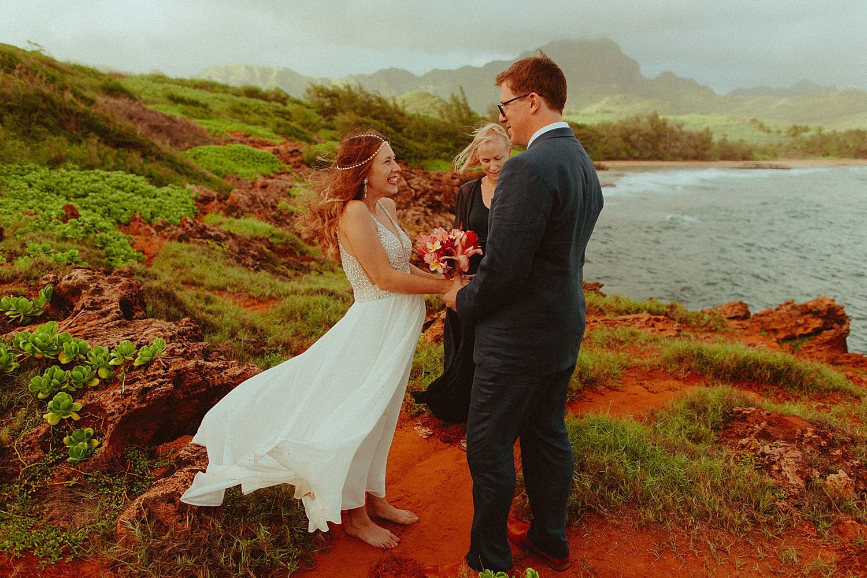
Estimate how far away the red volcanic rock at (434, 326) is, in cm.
613.5
